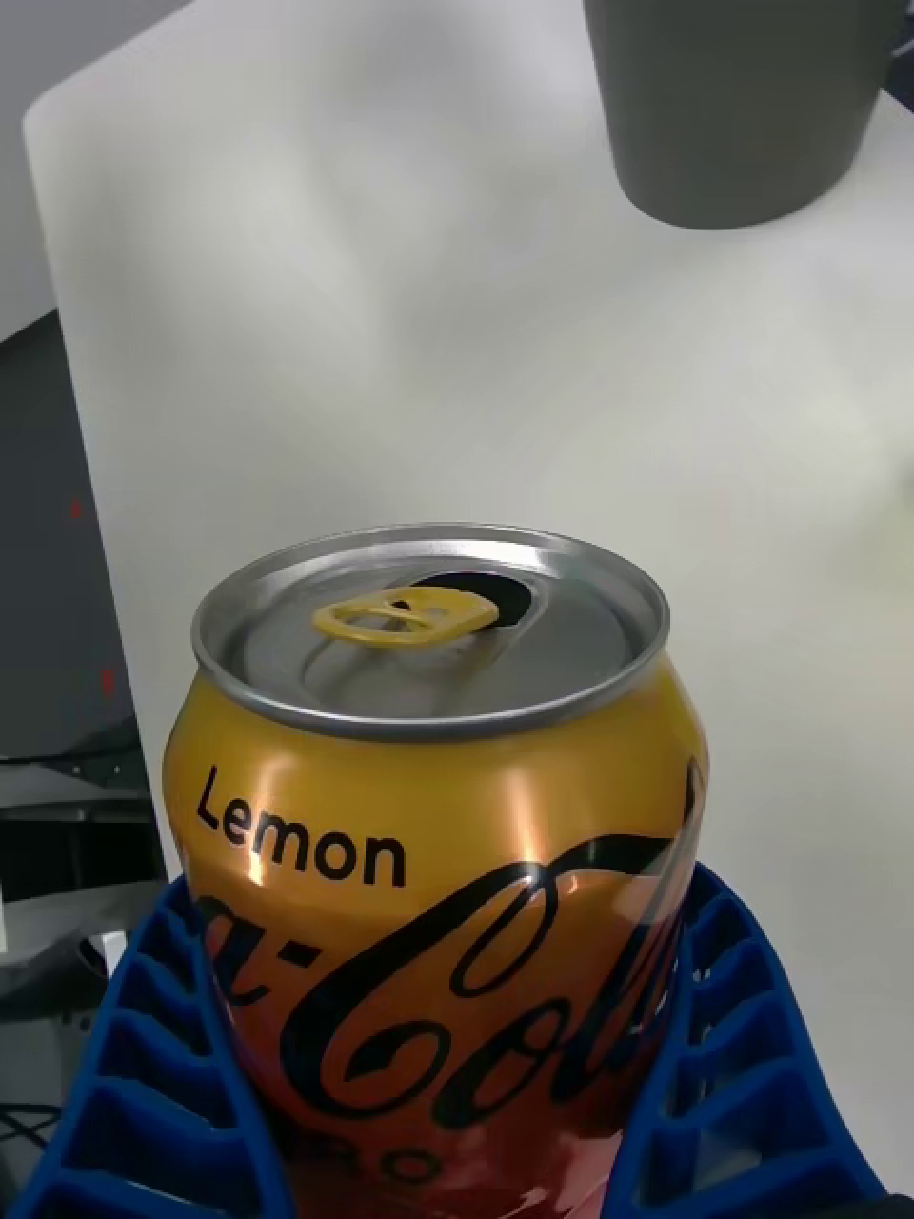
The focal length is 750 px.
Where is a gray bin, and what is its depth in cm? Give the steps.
Position in the image: (745, 115)
Edges: (604, 115), (871, 115)
Apparent span = 871 − 604 = 267 px
Real span ≈ 15.9 cm
Depth = focal length × real span / apparent span = 750 × 15.9 / 267 = 44.7 cm
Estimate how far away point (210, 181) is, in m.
0.673
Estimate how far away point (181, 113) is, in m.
0.728
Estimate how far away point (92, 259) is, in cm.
68.5
